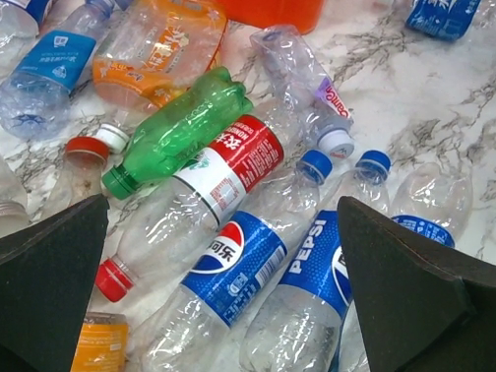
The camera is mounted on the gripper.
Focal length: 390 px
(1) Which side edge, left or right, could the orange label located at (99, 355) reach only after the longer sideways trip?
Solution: right
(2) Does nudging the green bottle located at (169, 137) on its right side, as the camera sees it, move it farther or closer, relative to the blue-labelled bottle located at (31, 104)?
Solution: closer
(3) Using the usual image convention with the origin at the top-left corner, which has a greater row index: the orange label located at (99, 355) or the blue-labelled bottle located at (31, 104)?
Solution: the orange label
